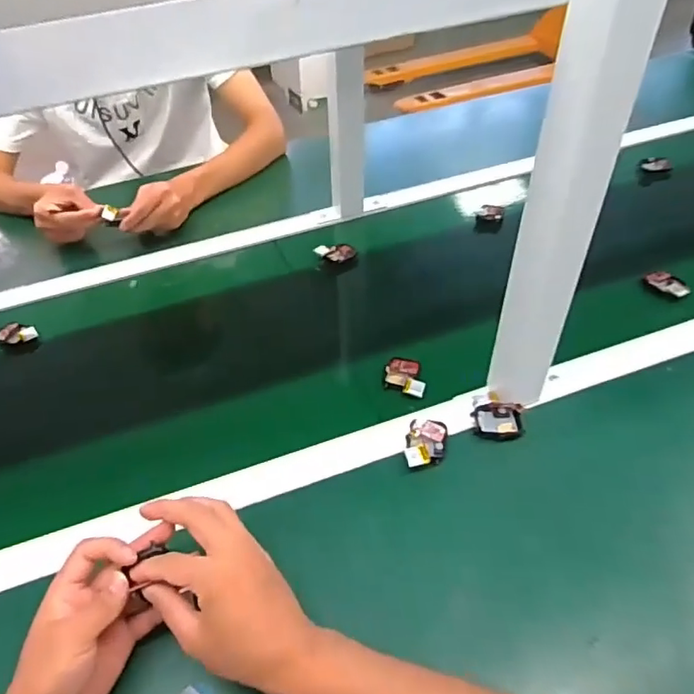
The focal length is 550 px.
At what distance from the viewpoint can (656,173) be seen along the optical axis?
3.155 ft

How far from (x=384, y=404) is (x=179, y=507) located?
10.90 inches

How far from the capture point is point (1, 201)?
0.878 meters

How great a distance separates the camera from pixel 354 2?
1.021 ft

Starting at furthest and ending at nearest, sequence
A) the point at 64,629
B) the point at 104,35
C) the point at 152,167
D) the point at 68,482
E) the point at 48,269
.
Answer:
the point at 152,167 → the point at 48,269 → the point at 68,482 → the point at 64,629 → the point at 104,35

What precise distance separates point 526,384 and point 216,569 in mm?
343

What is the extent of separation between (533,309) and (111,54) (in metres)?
0.382

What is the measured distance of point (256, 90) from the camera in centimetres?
95.3

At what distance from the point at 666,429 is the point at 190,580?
481 mm

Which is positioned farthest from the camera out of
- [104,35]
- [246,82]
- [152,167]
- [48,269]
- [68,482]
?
[152,167]

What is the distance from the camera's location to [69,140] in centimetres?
99.6

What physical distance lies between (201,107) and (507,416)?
0.870 meters

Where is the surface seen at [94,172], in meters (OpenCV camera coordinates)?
(-0.499, -0.343, 1.046)

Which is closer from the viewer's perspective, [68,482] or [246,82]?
[68,482]

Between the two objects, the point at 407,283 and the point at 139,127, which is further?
the point at 139,127

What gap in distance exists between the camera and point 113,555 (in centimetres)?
37.9

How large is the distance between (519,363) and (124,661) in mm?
419

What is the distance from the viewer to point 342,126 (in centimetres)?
77.5

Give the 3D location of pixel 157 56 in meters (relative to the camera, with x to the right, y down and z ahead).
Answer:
(-0.105, -0.160, 0.296)

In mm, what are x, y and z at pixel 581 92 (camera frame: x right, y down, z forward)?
(152, -168, 384)

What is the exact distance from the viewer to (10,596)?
1.468ft

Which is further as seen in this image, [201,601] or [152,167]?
[152,167]

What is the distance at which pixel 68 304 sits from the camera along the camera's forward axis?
838 millimetres
